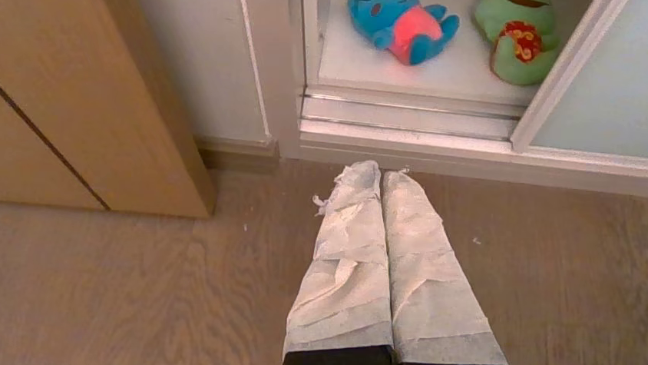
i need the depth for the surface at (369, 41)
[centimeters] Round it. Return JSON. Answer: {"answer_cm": 87}
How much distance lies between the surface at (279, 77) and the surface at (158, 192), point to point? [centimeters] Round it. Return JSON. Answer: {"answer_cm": 24}
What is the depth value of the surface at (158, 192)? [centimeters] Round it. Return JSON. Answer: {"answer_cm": 70}
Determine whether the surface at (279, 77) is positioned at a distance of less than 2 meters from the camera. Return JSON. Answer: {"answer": true}
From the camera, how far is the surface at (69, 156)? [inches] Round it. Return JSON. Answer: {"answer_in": 24}
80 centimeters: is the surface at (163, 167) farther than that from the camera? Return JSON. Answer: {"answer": false}
